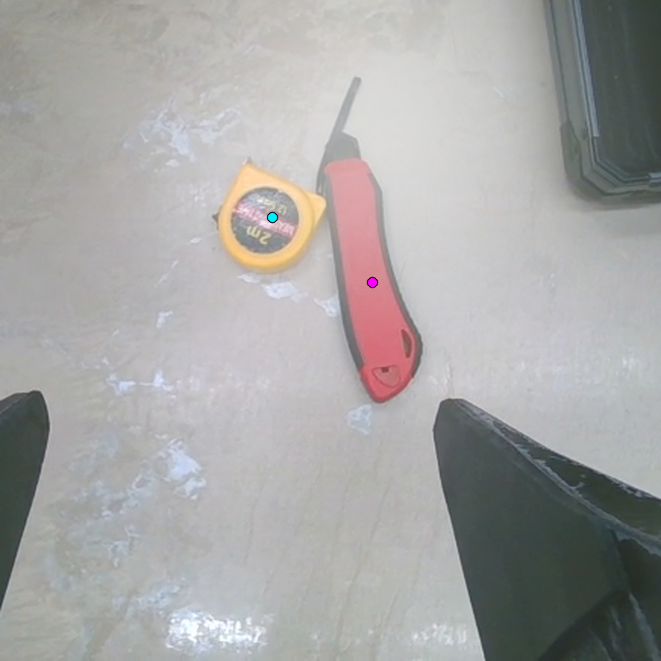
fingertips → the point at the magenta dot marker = 0.237 metres
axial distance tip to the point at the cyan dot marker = 0.211 metres
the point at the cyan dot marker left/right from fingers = 0.007 metres to the right
